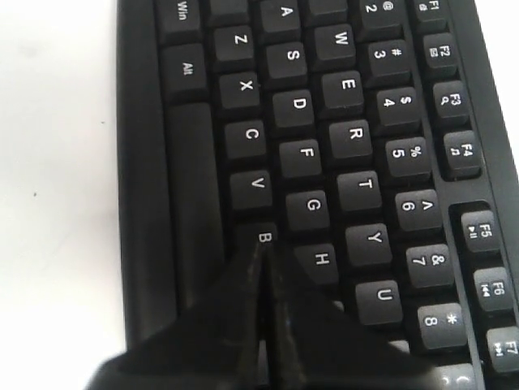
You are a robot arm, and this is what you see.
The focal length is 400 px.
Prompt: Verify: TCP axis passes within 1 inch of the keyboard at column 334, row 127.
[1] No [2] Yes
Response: 1

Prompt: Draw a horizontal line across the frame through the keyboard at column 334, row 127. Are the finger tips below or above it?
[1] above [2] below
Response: 2

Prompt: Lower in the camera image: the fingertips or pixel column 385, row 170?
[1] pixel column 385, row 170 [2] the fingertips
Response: 2

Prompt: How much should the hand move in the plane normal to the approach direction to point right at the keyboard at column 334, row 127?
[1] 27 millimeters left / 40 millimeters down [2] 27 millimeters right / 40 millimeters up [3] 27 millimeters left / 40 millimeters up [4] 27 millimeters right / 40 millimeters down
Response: 2

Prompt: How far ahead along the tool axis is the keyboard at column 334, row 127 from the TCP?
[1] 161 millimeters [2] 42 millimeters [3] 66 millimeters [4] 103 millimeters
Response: 2

